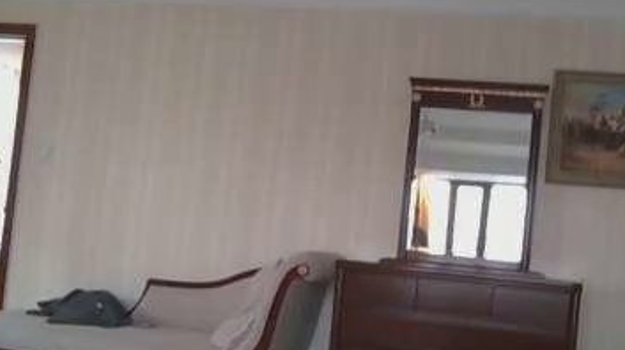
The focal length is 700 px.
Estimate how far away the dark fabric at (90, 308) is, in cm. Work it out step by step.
True span ≈ 43.8 cm
Edges: (39, 308), (124, 308)
Span in the image = 124 − 39 = 85 px
Distance from the camera = focal length × true span / span in the image = 700 × 43.8 / 85 = 360.7 cm
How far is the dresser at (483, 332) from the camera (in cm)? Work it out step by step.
True span ≈ 109.0 cm
Edges: (333, 320), (575, 340)
Span in the image = √((575 − 333)² + (340 − 320)²) = 243 px
Distance from the camera = focal length × true span / span in the image = 700 × 109.0 / 243 = 314.0 cm
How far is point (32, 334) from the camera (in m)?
3.194
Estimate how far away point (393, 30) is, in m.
3.684
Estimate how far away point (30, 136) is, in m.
3.923
